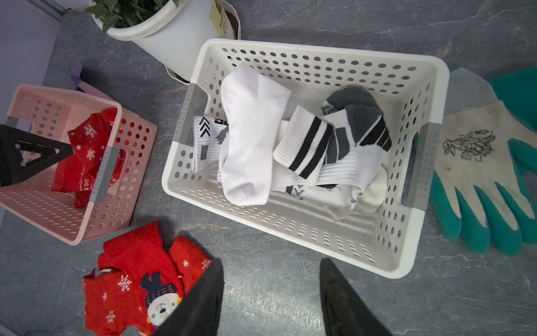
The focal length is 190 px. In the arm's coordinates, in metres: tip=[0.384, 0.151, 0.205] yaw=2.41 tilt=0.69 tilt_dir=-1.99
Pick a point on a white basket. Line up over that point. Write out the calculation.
White basket: at (319, 241)
Spot straight below the gripper: (296, 233)
Error right in the image ≈ 0.024 m
Error up in the image ≈ -0.007 m
Image right, in the arm's axes = (cos(yaw), sin(yaw)) = (cos(2.41), sin(2.41)) = (-0.744, 0.668)
Image up, in the arm's axes = (-sin(yaw), cos(yaw)) = (-0.668, -0.744)
Move = error right × image right + error up × image up = 0.024 × (-0.744, 0.668) + (-0.007) × (-0.668, -0.744) = (-0.013, 0.021) m
Target = tip + move = (0.384, 0.151) + (-0.013, 0.021) = (0.371, 0.172) m
Length of the move = √((-0.013)² + 0.021²) = 0.025 m
Lined up already (within 0.02 m)? 0.025 ≥ 0.02, so no
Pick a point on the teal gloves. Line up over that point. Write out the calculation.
Teal gloves: at (479, 162)
Spot straight below the gripper: (296, 233)
Error right in the image ≈ 0.204 m
Error up in the image ≈ 0.074 m
Image right, in the arm's axes = (cos(yaw), sin(yaw)) = (cos(2.41), sin(2.41)) = (-0.744, 0.668)
Image up, in the arm's axes = (-sin(yaw), cos(yaw)) = (-0.668, -0.744)
Move = error right × image right + error up × image up = 0.204 × (-0.744, 0.668) + 0.074 × (-0.668, -0.744) = (-0.201, 0.081) m
Target = tip + move = (0.384, 0.151) + (-0.201, 0.081) = (0.183, 0.232) m
Length of the move = √((-0.201)² + 0.081²) = 0.217 m
Lined up already (within 0.02 m)? 0.217 ≥ 0.02, so no
